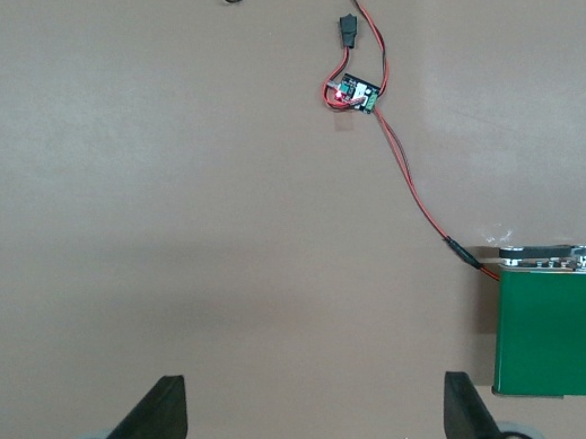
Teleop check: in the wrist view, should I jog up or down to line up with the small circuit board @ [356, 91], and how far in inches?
A correction of 7.3 inches up.
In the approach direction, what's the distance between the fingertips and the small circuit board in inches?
15.6 inches.
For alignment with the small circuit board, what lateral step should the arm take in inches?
Should be 0.9 inches to the right.
